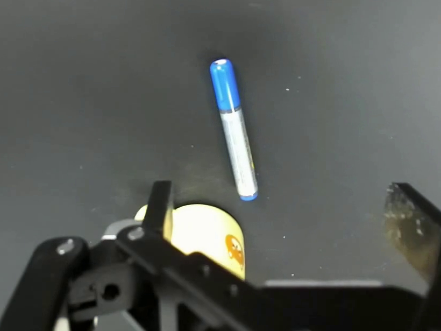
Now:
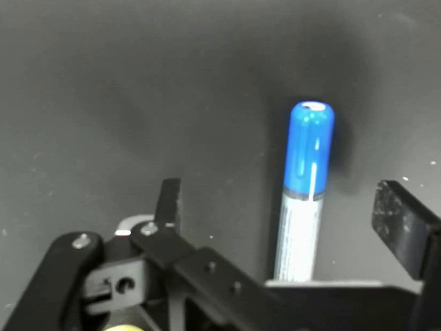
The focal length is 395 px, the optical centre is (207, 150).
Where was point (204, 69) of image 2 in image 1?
[162, 52]
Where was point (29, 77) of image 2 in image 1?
[75, 77]
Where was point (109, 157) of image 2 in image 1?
[126, 111]
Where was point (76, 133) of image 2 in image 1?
[105, 101]
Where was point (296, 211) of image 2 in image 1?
[229, 118]
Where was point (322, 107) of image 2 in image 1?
[224, 62]
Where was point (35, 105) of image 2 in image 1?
[81, 91]
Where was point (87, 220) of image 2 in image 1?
[124, 149]
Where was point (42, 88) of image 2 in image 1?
[82, 81]
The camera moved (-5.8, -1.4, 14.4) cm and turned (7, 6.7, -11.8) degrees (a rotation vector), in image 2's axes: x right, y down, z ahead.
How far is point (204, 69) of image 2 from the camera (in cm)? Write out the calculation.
Same point in image 1: (162, 52)
Lens distortion: small
Corrected for the turn = (162, 52) rotated by (-7, -6.7, 11.8) degrees = (132, 89)
Shift in x = 132 − 204 = -72 px
Pixels from centre = 132 − 207 = -75 px
Depth = (focal length × move right − pixels from centre × move ahead) / shift = (395 × (-5.8) − (-75) × 14.4) / (-72) = (-2291 − (-1080)) / (-72) = -1211 / (-72) = 16.8 cm
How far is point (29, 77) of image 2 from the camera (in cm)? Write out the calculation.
Same point in image 1: (75, 77)
Lens distortion: small
Corrected for the turn = (75, 77) rotated by (-7, -6.7, 11.8) degrees = (38, 93)
Shift in y = 93 − 77 = 16 px
Pixels from centre = 93 − 150 = -57 px
Depth = (focal length × move down − pixels from centre × move ahead) / shift = (395 × (-1.4) − (-57) × 14.4) / 16 = (-553 − (-820.8)) / 16 = 267.8 / 16 = 16.7 cm
